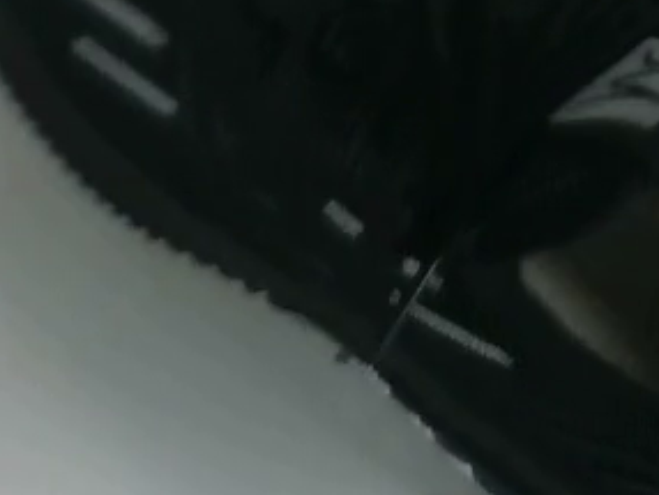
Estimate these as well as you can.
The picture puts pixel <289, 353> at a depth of thirty-one centimetres.
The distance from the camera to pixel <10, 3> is twenty-nine centimetres.
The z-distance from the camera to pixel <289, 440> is thirty centimetres.
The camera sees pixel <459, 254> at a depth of twenty-seven centimetres.
